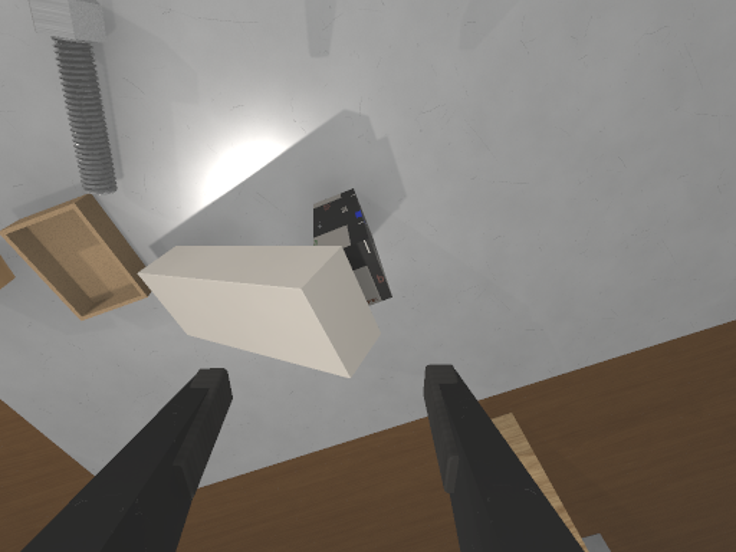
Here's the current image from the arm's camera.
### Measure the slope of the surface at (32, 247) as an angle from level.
89 deg.

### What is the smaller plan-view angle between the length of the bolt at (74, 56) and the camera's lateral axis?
81 deg.

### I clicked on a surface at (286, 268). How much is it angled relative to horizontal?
90 deg.

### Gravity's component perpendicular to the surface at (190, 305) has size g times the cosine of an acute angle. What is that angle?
40 deg.

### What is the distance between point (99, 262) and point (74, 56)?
0.14 meters.

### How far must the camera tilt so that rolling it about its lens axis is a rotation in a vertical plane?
59 deg.

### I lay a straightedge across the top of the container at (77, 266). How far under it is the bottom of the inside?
0.02 meters.

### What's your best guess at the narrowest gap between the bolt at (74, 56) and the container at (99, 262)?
0.01 meters.

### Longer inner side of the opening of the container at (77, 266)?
0.07 meters.

